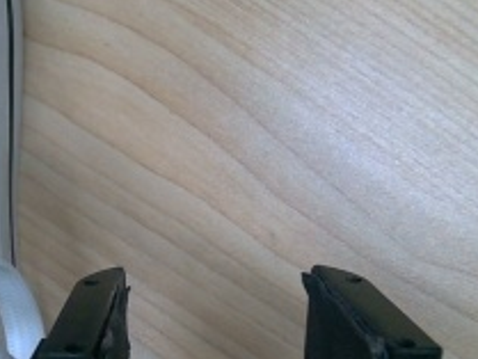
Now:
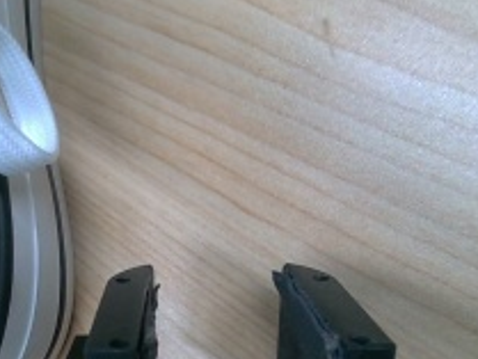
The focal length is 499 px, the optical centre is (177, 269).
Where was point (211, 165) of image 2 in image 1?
[168, 341]
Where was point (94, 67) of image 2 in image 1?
[68, 237]
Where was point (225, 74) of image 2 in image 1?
[185, 264]
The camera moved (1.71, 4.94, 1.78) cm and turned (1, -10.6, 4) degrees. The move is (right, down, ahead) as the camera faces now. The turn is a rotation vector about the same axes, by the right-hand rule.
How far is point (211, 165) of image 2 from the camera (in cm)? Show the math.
Same point in image 1: (168, 341)
Lens distortion: small
With the camera's turn undone = (168, 341) rotated by (-1, 10.6, -4) degrees = (267, 348)
Shift in y = 348 - 165 = 183 px
Pixels from centre = 348 - 269 = 79 px
Depth = (focal length × move down - pixels from centre × move ahead) / shift = (499 × 4.94 - 79 × 1.78) / 183 = (2465.06 - 140.62) / 183 = 2324.44 / 183 = 12.7 cm
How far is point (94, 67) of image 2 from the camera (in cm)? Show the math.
Same point in image 1: (68, 237)
Lens distortion: small
With the camera's turn undone = (68, 237) rotated by (-1, 10.6, -4) degrees = (160, 251)
Shift in y = 251 - 67 = 184 px
Pixels from centre = 251 - 269 = -18 px
Depth = (focal length × move down - pixels from centre × move ahead) / shift = (499 × 4.94 - (-18) × 1.78) / 184 = (2465.06 - (-32.04)) / 184 = 2497.1 / 184 = 13.6 cm
